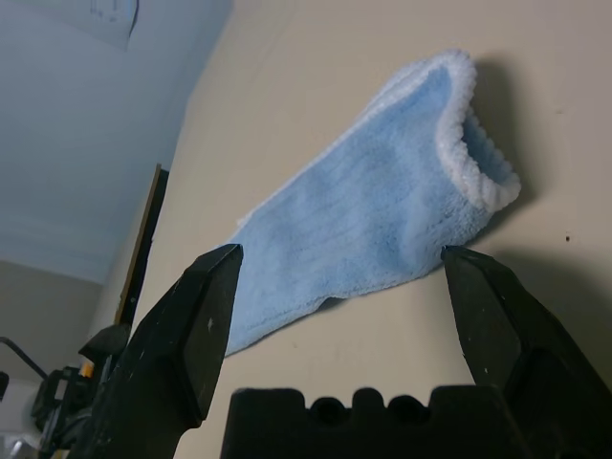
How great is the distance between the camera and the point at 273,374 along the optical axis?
235 millimetres

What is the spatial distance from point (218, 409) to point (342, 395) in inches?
5.95

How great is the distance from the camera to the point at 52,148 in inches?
71.95

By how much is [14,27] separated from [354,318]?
1.873 metres

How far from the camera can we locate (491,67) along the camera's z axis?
166mm

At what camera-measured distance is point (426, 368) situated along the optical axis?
14.2cm

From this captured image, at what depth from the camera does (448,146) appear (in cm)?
13.6

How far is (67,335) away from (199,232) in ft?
6.984

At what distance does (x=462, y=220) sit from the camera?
14.0 centimetres

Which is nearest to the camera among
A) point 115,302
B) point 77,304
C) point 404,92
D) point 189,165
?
point 404,92

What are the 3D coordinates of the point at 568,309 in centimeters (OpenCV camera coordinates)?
(7.7, 2.4, 10.7)

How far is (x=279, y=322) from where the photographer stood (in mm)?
237

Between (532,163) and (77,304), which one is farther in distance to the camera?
(77,304)

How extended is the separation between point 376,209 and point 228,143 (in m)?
0.429

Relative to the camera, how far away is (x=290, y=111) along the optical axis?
0.378 meters

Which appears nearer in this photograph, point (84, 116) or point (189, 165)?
point (189, 165)

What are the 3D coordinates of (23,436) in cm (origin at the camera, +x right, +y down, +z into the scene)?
(-22.8, 17.1, 30.2)

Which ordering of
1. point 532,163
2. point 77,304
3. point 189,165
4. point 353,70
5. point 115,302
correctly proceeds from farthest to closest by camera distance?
point 77,304, point 115,302, point 189,165, point 353,70, point 532,163

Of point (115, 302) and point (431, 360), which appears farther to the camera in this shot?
point (115, 302)

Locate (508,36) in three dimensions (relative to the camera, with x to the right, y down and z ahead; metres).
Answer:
(0.091, -0.084, 0.164)

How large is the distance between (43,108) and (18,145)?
0.300 m

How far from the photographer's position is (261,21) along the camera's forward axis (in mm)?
677

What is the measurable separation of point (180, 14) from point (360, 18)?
131.6 cm
